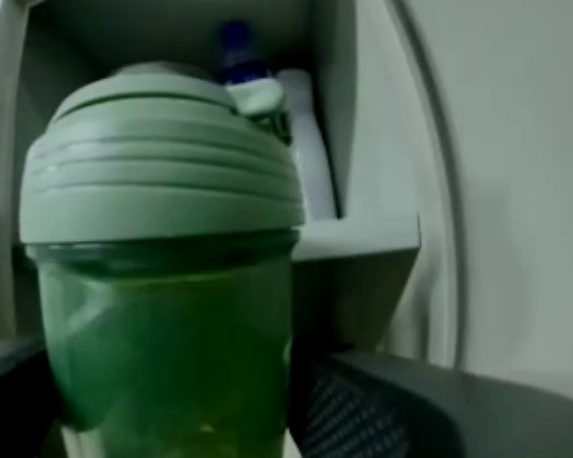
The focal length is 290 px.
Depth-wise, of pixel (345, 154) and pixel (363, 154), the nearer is pixel (363, 154).
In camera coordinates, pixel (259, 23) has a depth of 293 mm.
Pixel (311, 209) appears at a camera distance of 332 mm.
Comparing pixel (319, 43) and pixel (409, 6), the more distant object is pixel (319, 43).
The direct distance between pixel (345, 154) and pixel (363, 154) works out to 51 mm.
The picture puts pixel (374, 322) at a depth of 257 mm.
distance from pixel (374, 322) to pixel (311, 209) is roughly 134 mm
